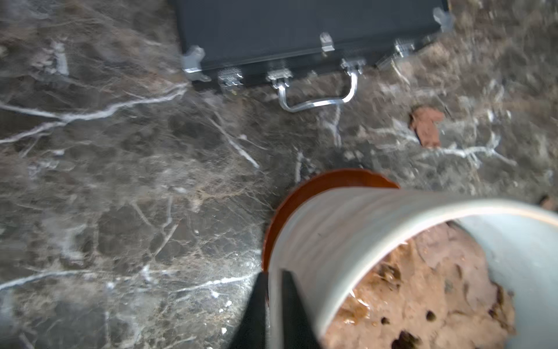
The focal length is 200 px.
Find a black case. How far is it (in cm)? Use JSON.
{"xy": [247, 39], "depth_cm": 19.7}
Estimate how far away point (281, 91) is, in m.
0.24
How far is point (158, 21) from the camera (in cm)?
24.9
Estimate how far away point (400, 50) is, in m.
0.23
